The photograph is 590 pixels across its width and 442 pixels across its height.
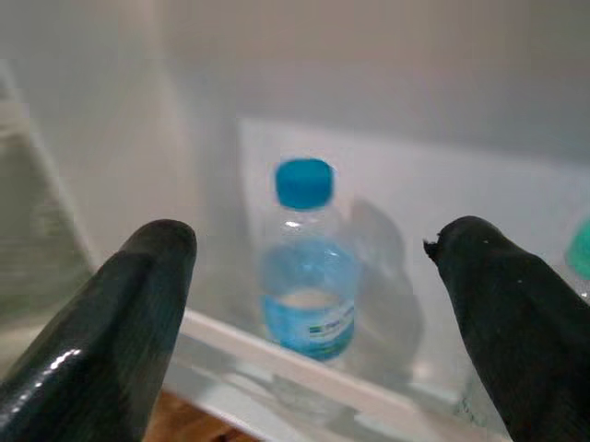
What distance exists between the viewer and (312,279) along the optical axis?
19.3 centimetres

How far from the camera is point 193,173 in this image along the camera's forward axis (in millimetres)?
274

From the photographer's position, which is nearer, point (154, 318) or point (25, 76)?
point (154, 318)

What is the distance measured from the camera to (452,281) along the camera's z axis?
0.304ft

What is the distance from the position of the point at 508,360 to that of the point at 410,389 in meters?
0.26

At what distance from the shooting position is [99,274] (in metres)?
0.07

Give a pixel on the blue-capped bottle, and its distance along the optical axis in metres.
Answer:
(310, 275), 0.193 metres

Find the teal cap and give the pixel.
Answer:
[582, 250]

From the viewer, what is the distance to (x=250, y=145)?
0.25 m

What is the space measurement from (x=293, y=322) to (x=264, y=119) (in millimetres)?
127

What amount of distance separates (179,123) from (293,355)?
16.8 centimetres

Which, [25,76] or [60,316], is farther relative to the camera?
[25,76]

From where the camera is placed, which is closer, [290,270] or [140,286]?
[140,286]

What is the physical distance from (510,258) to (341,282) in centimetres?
13.2

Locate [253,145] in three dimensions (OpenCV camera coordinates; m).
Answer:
(-0.027, -0.050, 0.250)

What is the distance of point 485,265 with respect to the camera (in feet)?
0.26

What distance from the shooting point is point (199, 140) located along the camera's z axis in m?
0.26

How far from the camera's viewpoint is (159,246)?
8.0cm

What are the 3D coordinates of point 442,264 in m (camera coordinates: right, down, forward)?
(0.040, 0.012, 0.098)
